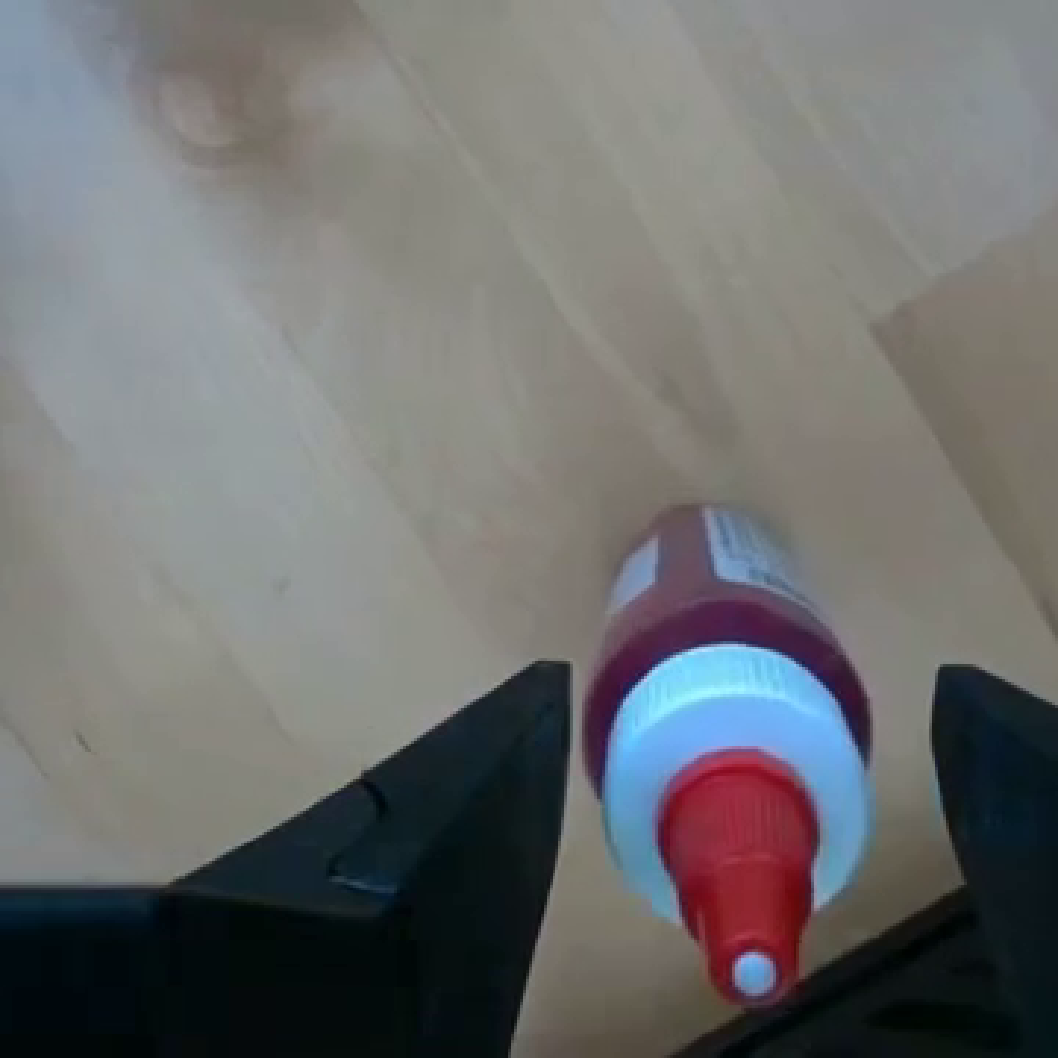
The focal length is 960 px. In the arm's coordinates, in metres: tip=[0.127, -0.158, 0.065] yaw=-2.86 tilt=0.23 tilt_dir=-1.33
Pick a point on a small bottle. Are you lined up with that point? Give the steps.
Small bottle: pixel (724, 662)
Spot straight below the gripper: (749, 704)
Gap right in the picture ≈ -0.004 m
Gap up in the picture ≈ 0.008 m
Picture right, in the arm's axes = (cos(yaw), sin(yaw)) = (cos(-2.86), sin(-2.86)) = (-0.961, -0.278)
Picture up, in the arm's axes = (-sin(yaw), cos(yaw)) = (0.278, -0.961)
Move = gap right * picture right + gap up * picture up = -0.004 * (-0.961, -0.278) + 0.008 * (0.278, -0.961) = (0.006, -0.007) m
Goal = tip + move = (0.127, -0.158) + (0.006, -0.007) = (0.133, -0.165) m
Length of the move = sqrt(0.006^2 + (-0.007)^2) = 0.009 m
Lined up (within 0.02 m)? 0.009 < 0.02, so yes
